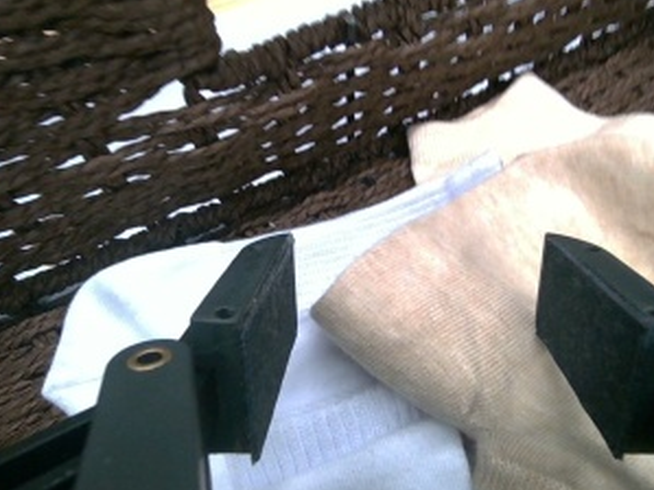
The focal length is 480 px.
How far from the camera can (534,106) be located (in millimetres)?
180

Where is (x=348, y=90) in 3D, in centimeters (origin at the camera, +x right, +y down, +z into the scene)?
(0.7, -5.0, 15.5)

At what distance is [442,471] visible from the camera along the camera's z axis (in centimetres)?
11.8

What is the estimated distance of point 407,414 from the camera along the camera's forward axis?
12.5cm

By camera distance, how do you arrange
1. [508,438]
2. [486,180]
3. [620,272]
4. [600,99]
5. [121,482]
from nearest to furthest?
[121,482] < [620,272] < [508,438] < [486,180] < [600,99]

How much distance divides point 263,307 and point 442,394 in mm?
51

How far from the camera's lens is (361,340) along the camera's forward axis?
112 mm

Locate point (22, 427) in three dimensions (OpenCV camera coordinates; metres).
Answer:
(-0.089, 0.054, 0.147)

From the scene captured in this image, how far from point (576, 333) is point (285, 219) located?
113 millimetres

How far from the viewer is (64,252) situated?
0.527 ft

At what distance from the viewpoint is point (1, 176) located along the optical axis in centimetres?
12.7

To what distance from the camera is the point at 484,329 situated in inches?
4.40

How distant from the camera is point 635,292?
0.071 meters

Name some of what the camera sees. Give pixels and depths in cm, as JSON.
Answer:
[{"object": "wicker basket", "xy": [68, 112], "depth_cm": 12.3}, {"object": "beige sock", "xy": [495, 267], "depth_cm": 12.1}, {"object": "white sock", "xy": [342, 440], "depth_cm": 12.5}]

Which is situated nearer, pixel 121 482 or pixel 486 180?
pixel 121 482

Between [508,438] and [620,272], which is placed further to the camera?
[508,438]

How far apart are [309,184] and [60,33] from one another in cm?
9.1

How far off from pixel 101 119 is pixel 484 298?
0.355 feet
